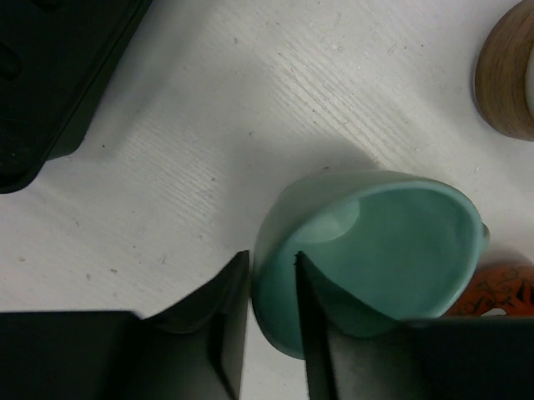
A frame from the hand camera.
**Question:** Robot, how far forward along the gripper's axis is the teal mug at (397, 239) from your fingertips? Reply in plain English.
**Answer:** In the pointing direction, the distance still to close between the jaws and the teal mug at (397, 239) is 0.007 meters.

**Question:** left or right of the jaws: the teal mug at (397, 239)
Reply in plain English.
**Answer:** To reach the teal mug at (397, 239), the hand has to go right.

